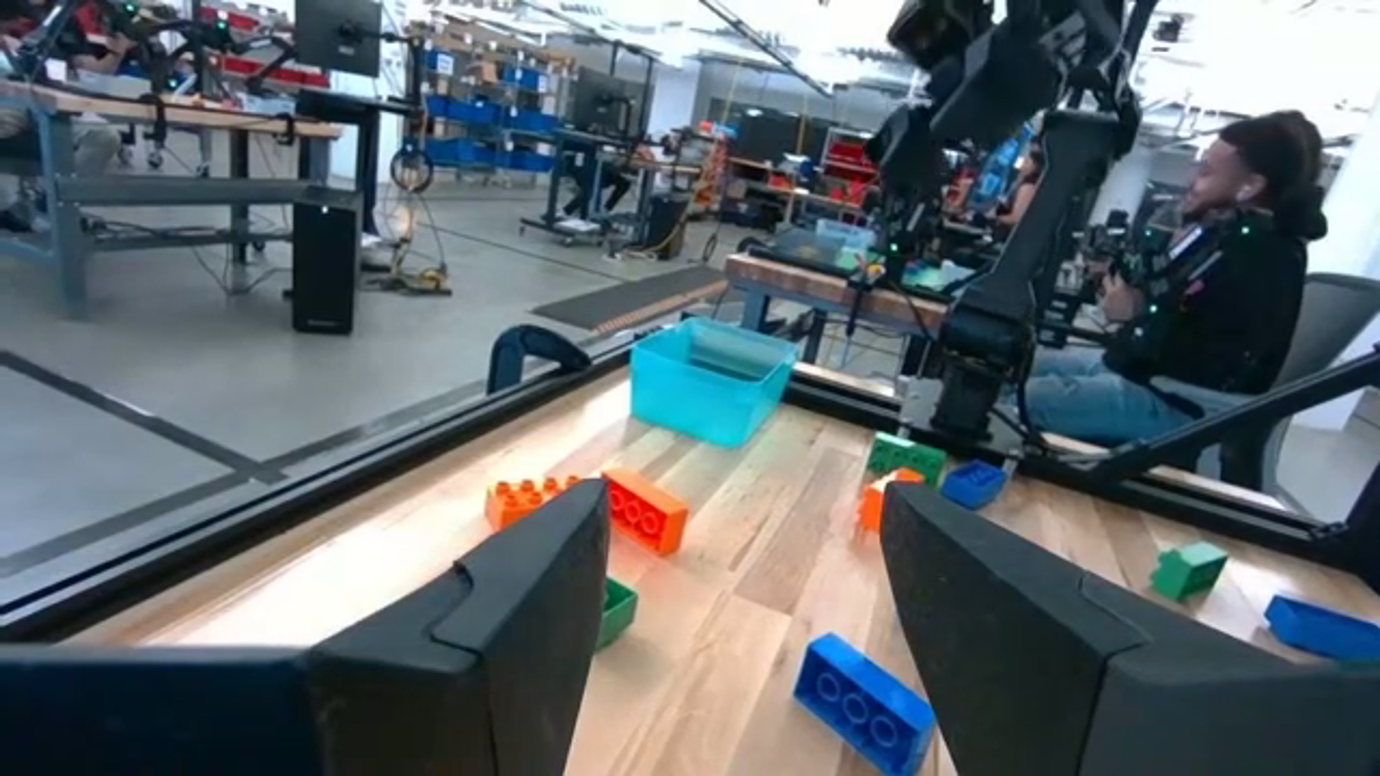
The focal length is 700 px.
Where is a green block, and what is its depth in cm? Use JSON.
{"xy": [1187, 574], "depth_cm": 51.4}
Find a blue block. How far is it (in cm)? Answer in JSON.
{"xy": [854, 697], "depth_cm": 32.1}
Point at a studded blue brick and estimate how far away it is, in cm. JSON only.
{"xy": [975, 481], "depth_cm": 61.6}
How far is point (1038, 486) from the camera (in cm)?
69.0
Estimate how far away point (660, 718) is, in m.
0.320
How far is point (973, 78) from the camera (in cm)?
50.5
